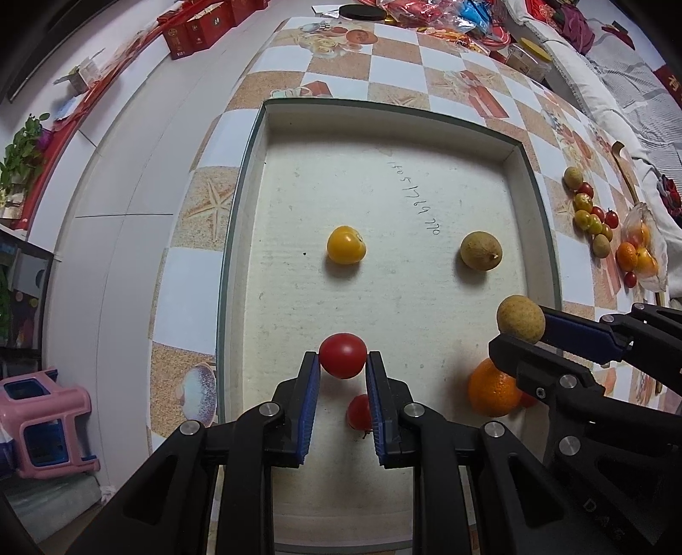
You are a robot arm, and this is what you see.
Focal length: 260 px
(1) How much further away from here is the point at (x=419, y=73) than the point at (x=534, y=370)?
(a) 7.0 centimetres
(b) 13.2 centimetres
Solution: (b)
(2) How far is the point at (x=253, y=75) from me, looking through this camera?
(a) 19.2 centimetres
(b) 30.1 centimetres
(c) 12.3 centimetres
Solution: (a)
(3) Give an estimate of the distance between the point at (x=419, y=73) and the point at (x=499, y=192).
(a) 17.3 centimetres
(b) 160.9 centimetres
(c) 76.5 centimetres
(d) 36.3 centimetres
Solution: (a)
(4) Between the point at (x=253, y=75) and the point at (x=372, y=133), what's the distance?
(a) 24.4 centimetres
(b) 15.4 centimetres
(c) 38.6 centimetres
Solution: (b)
(5) please estimate depth for the point at (x=263, y=406)
(a) 3.9 centimetres
(b) 8.0 centimetres
(c) 1.9 centimetres
(d) 16.7 centimetres
Solution: (b)
